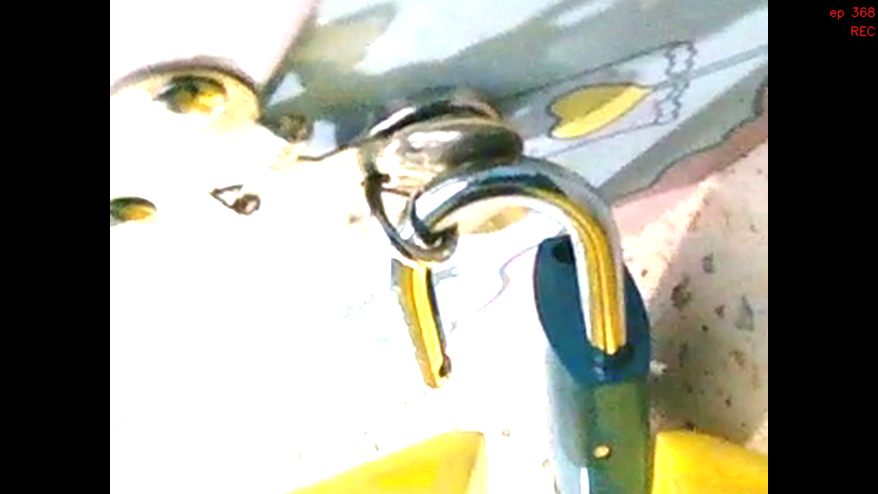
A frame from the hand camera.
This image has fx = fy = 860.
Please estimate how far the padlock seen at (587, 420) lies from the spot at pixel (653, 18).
0.044 meters
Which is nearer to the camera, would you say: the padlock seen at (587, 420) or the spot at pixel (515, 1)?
the spot at pixel (515, 1)
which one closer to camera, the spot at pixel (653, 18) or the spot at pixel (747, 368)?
the spot at pixel (653, 18)
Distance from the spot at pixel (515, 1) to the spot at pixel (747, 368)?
0.056 meters
